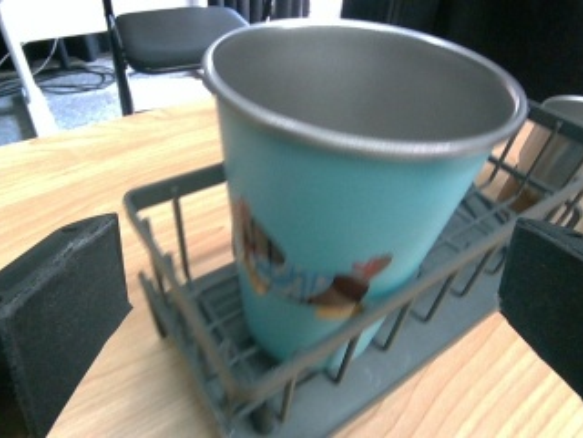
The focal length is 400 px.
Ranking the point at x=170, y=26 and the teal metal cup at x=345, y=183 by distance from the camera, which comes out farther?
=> The point at x=170, y=26.
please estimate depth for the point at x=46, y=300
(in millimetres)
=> 61 mm.
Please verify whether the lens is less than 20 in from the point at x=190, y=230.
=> Yes.
